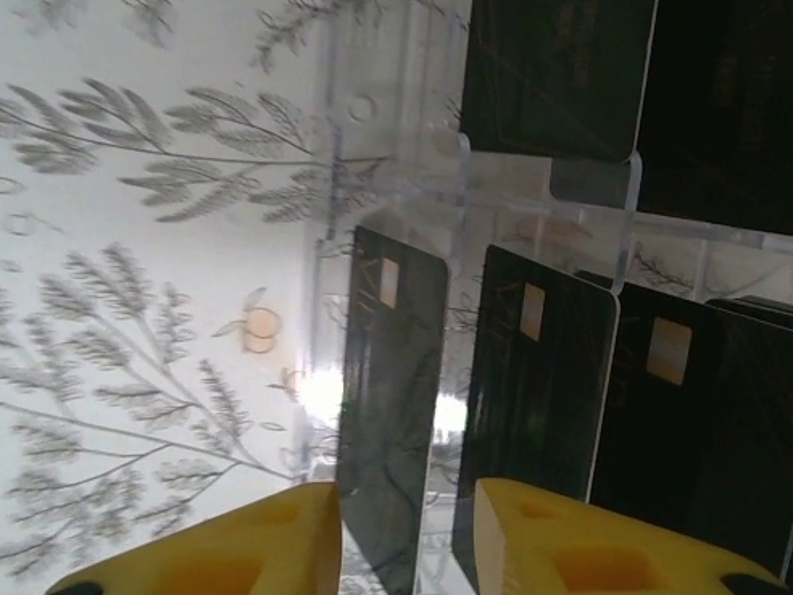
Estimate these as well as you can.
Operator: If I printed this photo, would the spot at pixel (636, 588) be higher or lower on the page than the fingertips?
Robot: Lower
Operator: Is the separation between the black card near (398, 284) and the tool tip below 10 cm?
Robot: Yep
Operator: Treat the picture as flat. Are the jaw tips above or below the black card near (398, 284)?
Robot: Below
